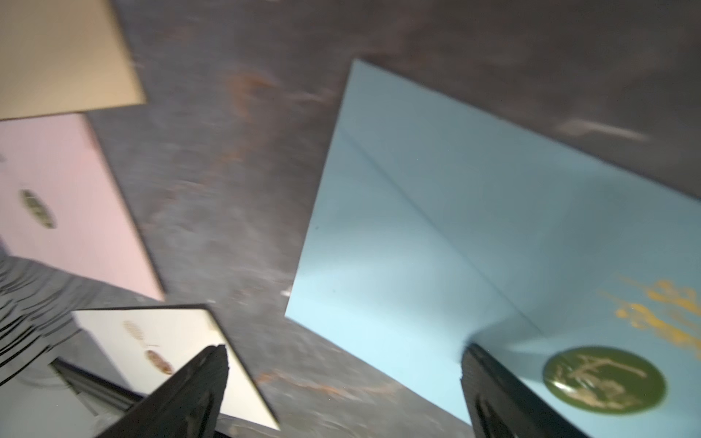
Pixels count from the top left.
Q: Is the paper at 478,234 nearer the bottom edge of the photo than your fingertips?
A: no
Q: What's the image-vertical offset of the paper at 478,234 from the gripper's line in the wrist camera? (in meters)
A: 0.050 meters up
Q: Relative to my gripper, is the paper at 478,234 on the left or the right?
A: right
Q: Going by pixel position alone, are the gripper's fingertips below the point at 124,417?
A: no
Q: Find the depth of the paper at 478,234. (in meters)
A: approx. 0.076 meters
